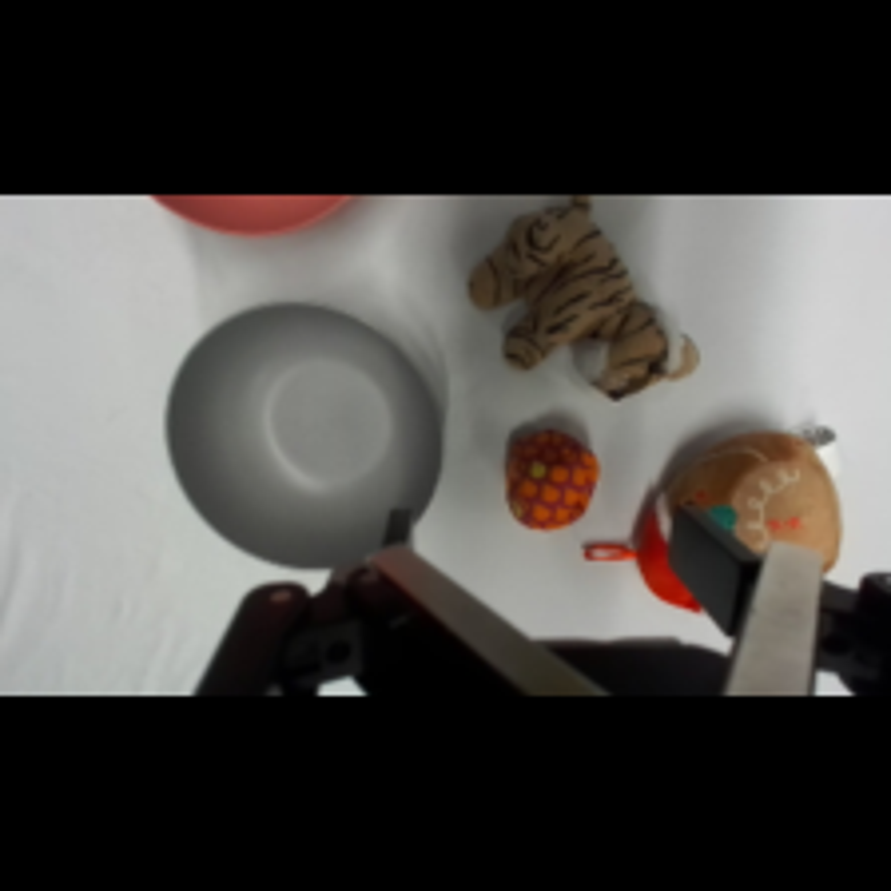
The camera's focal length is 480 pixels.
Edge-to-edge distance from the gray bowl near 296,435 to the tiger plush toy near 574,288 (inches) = 2.2 inches
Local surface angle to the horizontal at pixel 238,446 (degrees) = 48°
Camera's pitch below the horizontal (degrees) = 75°
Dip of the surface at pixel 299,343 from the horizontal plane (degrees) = 48°
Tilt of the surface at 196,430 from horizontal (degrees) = 70°
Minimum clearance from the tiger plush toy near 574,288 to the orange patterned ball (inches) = 1.3 inches
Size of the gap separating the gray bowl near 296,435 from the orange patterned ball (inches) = 1.9 inches
